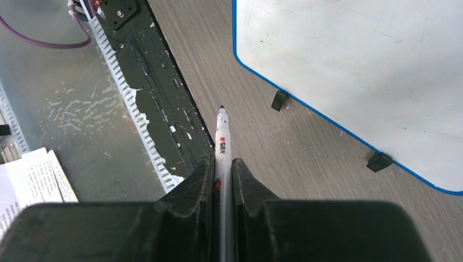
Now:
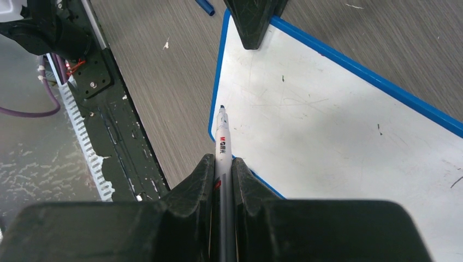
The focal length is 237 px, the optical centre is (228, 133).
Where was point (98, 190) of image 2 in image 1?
[134, 123]
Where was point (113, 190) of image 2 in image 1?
[148, 122]
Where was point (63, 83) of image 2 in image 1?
[92, 17]
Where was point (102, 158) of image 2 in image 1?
[136, 90]
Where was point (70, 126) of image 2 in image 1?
[103, 61]
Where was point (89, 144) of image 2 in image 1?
[122, 78]
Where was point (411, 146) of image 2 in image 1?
out of view
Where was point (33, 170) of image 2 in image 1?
[76, 106]
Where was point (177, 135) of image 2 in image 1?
[207, 60]
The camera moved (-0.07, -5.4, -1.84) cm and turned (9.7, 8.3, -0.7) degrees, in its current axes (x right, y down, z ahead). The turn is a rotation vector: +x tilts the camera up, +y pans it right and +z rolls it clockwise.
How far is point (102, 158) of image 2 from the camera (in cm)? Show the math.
Same point in image 1: (136, 90)
Lens distortion: small
With the camera's turn undone = (136, 90) rotated by (-9.7, -8.3, 0.7) degrees = (96, 128)
Parallax in y = 128 - 158 = -30 px
Pixels from centre = 128 - 133 = -5 px
Depth = (focal length × move down - pixels from centre × move ahead) / parallax = (237 × (-5.4) - (-5) × (-1.84)) / (-30) = (-1279.8 - 9.2) / (-30) = -1289 / (-30) = 43.0 cm
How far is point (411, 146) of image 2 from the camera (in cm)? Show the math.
Same point in image 1: out of view, so can't triangulate
Depth by eye ≈ 16.0 cm
